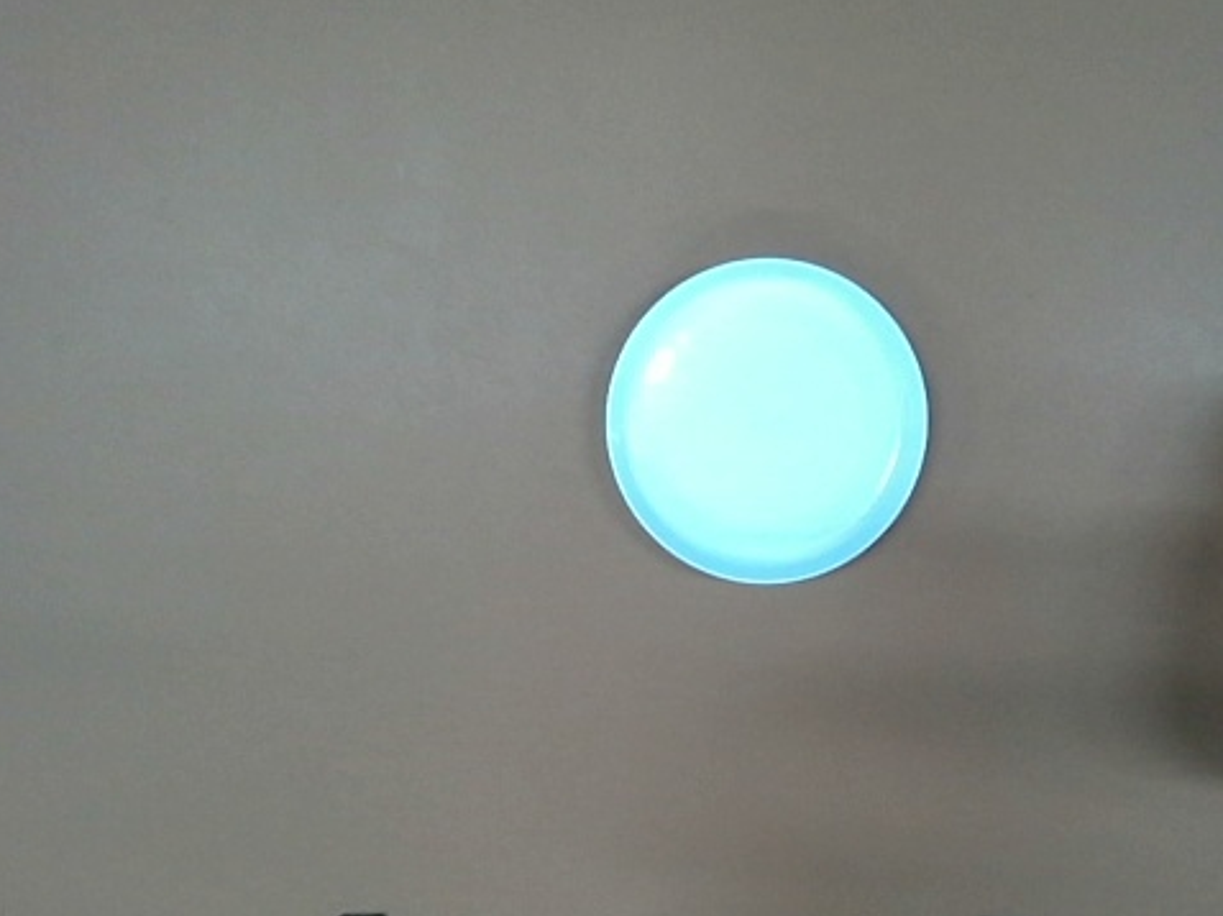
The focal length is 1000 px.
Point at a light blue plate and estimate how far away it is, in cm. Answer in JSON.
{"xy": [768, 420], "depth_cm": 58.6}
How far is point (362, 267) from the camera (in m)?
0.570
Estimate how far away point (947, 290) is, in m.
0.579
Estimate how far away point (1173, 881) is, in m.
0.651
